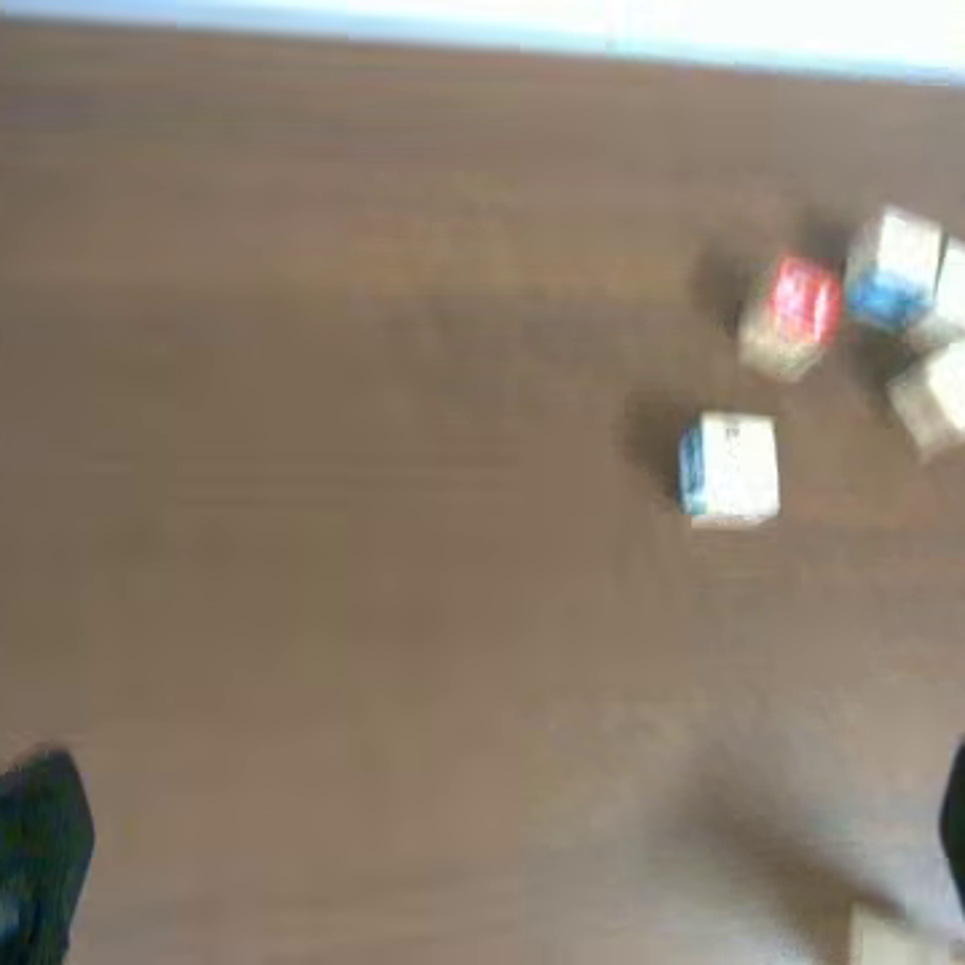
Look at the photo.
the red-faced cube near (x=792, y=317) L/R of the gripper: right
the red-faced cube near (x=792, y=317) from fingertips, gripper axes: right by 11.6 cm, down by 2.8 cm, forward by 29.8 cm
